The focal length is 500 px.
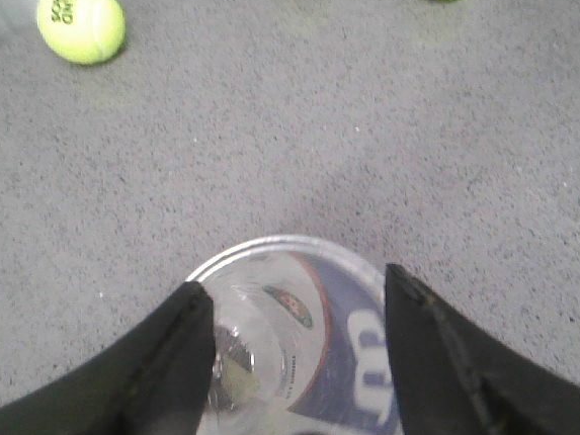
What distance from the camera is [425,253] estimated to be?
0.364 meters

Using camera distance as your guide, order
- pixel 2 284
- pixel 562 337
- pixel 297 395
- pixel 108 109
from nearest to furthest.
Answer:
pixel 297 395 → pixel 562 337 → pixel 2 284 → pixel 108 109

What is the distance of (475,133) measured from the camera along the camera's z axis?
40.6 cm

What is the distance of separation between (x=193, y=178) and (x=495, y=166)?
0.791 ft

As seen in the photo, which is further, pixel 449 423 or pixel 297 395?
pixel 297 395

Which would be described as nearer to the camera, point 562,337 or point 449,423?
point 449,423

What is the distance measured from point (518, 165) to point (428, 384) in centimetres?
34.5

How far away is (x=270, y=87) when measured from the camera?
0.436 m

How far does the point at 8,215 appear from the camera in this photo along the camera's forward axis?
0.394 m

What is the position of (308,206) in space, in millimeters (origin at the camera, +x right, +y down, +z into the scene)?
(14, -8, 385)

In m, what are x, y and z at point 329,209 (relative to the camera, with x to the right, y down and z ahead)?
(0.031, -0.006, 0.383)

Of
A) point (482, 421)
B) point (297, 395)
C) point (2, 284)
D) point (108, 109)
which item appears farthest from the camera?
point (108, 109)

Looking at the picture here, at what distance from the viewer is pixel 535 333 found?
0.338 m

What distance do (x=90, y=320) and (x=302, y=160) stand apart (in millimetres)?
197

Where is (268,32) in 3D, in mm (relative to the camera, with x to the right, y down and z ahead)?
(-20, -174, 463)

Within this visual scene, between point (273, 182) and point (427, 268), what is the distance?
0.442 feet

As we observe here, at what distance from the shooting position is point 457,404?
0.081 m

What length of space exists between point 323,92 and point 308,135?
0.046m

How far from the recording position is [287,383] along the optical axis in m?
0.309

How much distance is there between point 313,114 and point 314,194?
0.077 metres

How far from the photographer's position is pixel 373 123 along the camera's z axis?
415 mm

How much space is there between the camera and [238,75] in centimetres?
44.3
